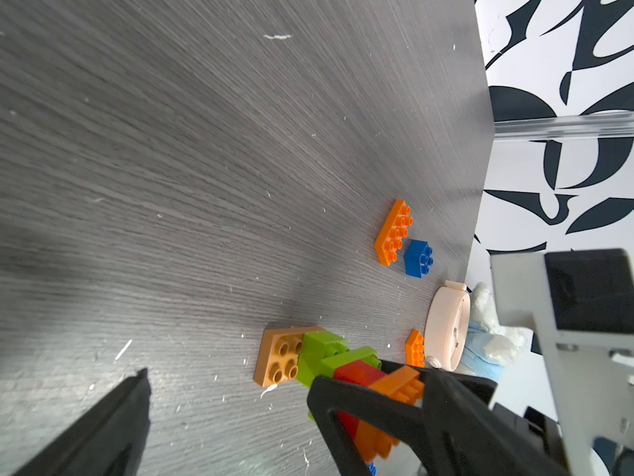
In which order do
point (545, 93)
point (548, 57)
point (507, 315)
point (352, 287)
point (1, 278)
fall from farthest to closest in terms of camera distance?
point (545, 93), point (548, 57), point (352, 287), point (507, 315), point (1, 278)

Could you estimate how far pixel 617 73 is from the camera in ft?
2.054

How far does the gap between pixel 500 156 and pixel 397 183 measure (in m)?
0.636

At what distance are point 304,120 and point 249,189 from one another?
0.065 metres

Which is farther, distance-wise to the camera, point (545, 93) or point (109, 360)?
point (545, 93)

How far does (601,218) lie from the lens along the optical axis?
2.350 feet

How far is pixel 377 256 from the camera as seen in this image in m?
0.325

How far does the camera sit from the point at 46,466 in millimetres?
57

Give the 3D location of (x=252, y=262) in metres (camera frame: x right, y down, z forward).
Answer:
(-0.040, 0.014, 0.180)

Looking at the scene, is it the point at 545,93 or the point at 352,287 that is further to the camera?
the point at 545,93

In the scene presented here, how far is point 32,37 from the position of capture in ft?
0.276

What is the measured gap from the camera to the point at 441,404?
9.1 centimetres

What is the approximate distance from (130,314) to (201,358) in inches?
1.97

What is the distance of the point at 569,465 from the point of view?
5.29 inches

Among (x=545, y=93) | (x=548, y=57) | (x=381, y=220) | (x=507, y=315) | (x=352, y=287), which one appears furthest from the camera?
(x=545, y=93)

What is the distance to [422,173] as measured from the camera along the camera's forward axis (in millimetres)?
404

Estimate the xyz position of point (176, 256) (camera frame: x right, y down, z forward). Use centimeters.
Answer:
(-6.9, 0.8, 13.8)

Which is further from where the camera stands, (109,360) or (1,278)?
(109,360)

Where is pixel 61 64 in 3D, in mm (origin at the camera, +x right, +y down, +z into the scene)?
(-89, -57, 91)

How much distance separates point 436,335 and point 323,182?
373 mm

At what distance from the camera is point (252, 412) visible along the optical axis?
19.9 centimetres

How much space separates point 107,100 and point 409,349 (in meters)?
0.441

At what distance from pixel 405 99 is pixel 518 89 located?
54.0 cm
